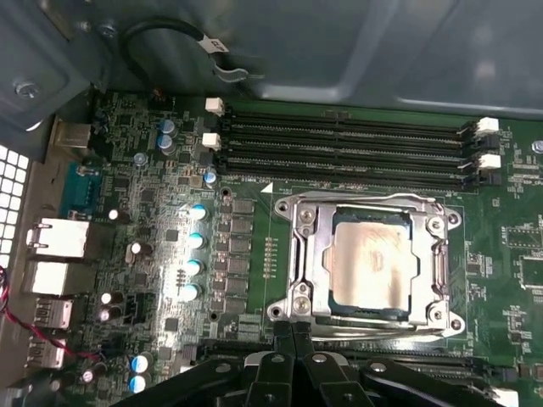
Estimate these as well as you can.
- i need the depth for the cpu cover located at (310, 246)
In centimeters, please. Leave out the unit.
= 17.6
- Estimate how far from the lens the surface at (88, 208) is. In centimeters, please. Leave out the unit.
= 18.0
- Let me know whether the surface at (298, 215) is farther from the camera than 30 cm. (Y/N)
= N
- Please report the distance between the lens and the surface at (131, 167). In centimeters, please. Leave out the unit.
= 18.8
- How much is the distance from the surface at (352, 136) to the surface at (131, 167)? In centimeters, please. Leave out the unit.
= 12.6
- Tell me how far it is between the cpu cover located at (310, 246) and the surface at (88, 208). In centimeters, please. Leave out the unit.
= 12.0
- Give me the depth of the surface at (540, 143). In centimeters, please. Leave out the unit.
= 19.3
